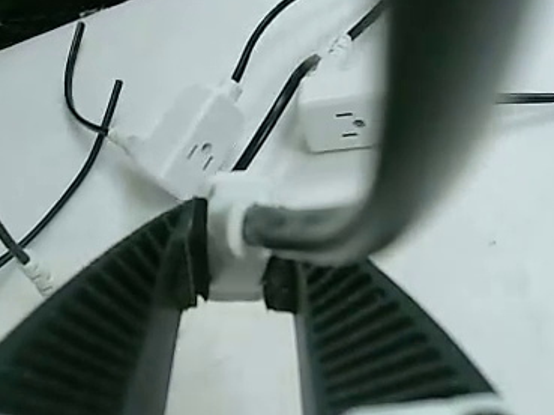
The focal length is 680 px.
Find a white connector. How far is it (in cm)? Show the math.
Location: (197, 134)
Endpoints: (150, 176), (237, 104)
Apparent span = √((237 - 150)² + (176 - 104)²) = 113 px
True span ≈ 4.8 cm
Distance = focal length · true span / apparent span = 680 · 4.8 / 113 = 28.9 cm
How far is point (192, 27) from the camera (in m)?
0.39
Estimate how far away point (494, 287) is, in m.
0.23
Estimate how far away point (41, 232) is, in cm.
31.8
